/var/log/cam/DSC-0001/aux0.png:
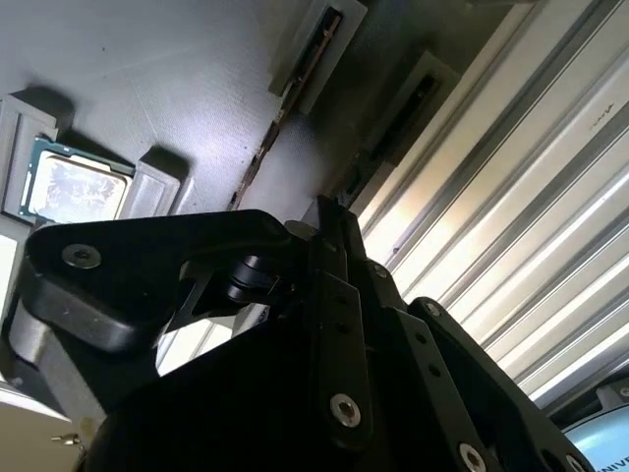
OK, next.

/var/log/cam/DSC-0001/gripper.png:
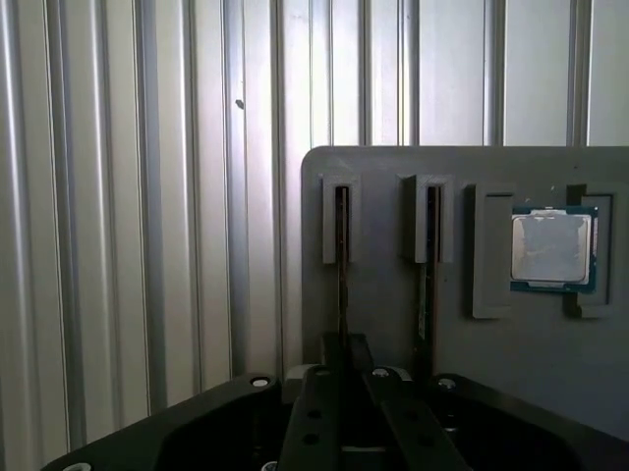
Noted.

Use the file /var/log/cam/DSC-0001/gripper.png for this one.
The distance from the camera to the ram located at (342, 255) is 15.7 centimetres.
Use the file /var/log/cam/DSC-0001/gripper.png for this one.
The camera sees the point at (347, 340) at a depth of 15.4 centimetres.
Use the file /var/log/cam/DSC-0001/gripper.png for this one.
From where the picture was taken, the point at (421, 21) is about 17.4 centimetres away.
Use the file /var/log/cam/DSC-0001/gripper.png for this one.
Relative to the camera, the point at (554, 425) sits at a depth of 8.5 centimetres.
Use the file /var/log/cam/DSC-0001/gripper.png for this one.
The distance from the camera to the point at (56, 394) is 18.4 centimetres.
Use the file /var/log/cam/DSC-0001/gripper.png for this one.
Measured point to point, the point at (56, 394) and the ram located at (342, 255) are 15.4 centimetres apart.
